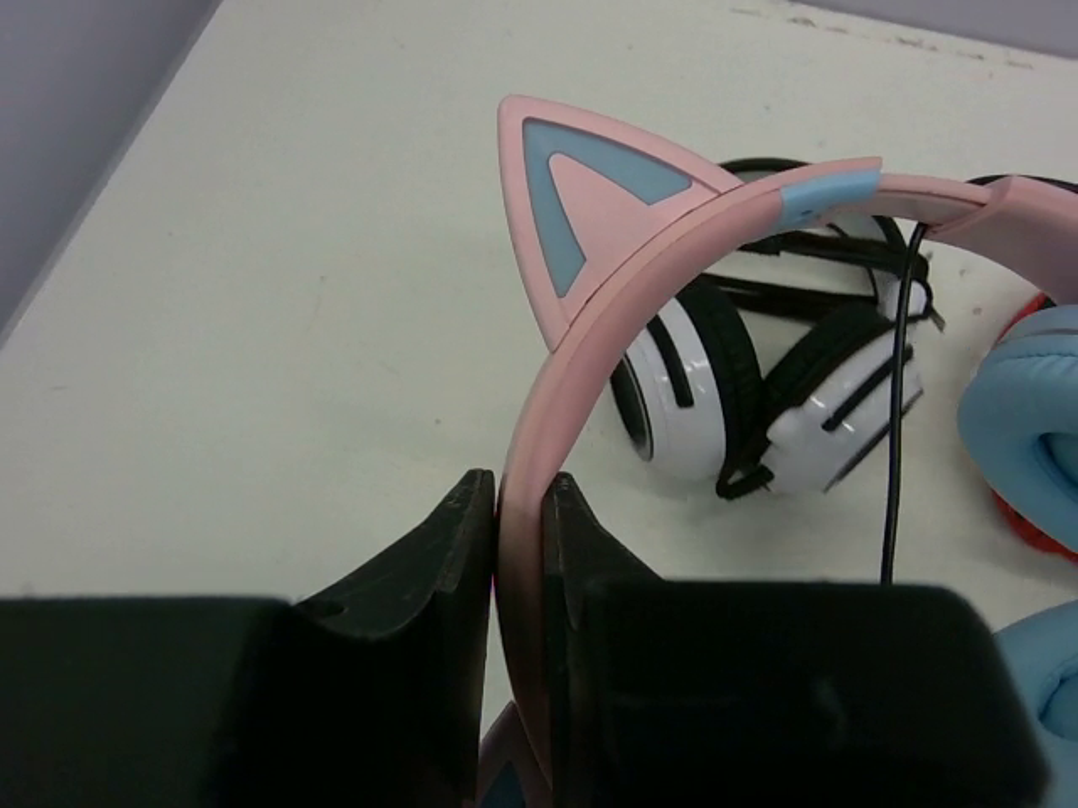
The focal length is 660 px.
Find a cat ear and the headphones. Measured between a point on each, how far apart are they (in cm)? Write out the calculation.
Cat ear: pixel (593, 186), depth ≈ 13.3 cm
Headphones: pixel (619, 214), depth ≈ 13.2 cm
Offset in the image plane ≈ 0.8 cm
Depth offset = 13.3 − 13.2 = 0.1 cm
Total distance = √(offset in the image plane² + depth offset²) = √(0.8² + 0.1²) = 0.8 cm
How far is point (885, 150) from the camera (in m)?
0.420
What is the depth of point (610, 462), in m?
0.367
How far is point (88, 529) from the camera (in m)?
0.372
